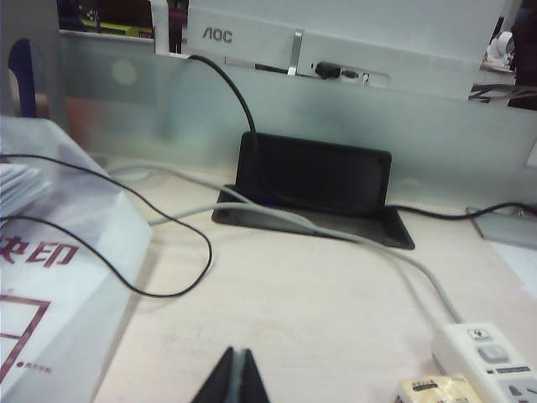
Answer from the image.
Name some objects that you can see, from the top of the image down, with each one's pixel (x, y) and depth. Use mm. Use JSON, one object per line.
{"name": "black cable", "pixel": [205, 60], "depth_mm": 525}
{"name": "black cable", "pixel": [525, 206], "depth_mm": 609}
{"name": "white plastic bag", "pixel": [62, 309], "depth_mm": 292}
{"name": "white power strip", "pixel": [497, 372], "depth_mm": 282}

